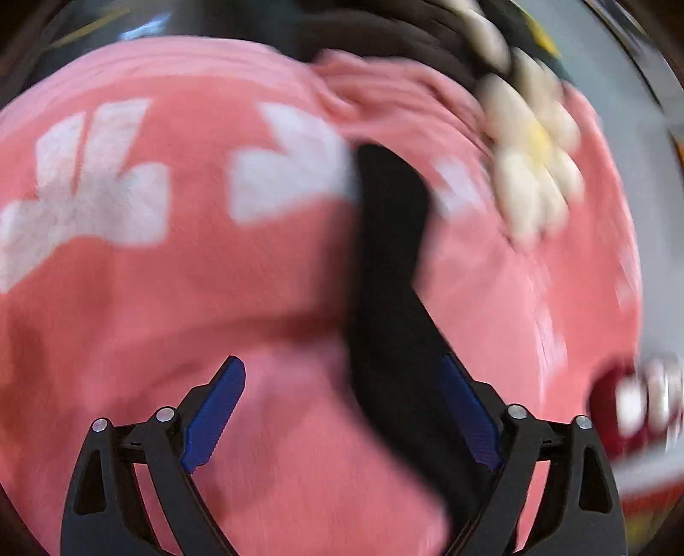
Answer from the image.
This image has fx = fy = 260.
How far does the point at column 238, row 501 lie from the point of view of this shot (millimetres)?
83 millimetres.
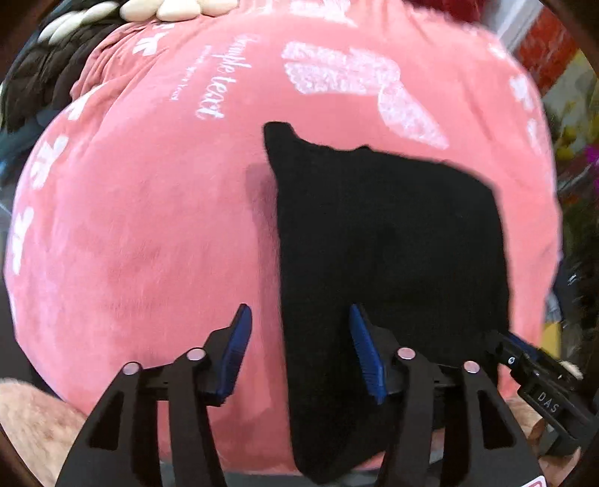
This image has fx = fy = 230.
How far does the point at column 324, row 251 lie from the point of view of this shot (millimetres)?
144 millimetres.
